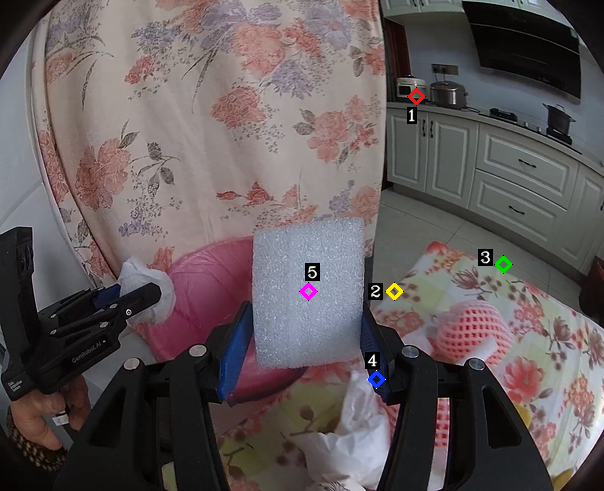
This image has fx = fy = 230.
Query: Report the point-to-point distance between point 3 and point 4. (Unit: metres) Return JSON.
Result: {"answer_m": 1.540}
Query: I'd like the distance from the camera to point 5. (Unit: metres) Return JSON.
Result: {"answer_m": 0.100}
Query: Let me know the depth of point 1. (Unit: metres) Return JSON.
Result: {"answer_m": 1.382}
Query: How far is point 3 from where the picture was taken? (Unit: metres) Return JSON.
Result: {"answer_m": 1.038}
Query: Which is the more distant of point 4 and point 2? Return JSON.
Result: {"answer": "point 2"}
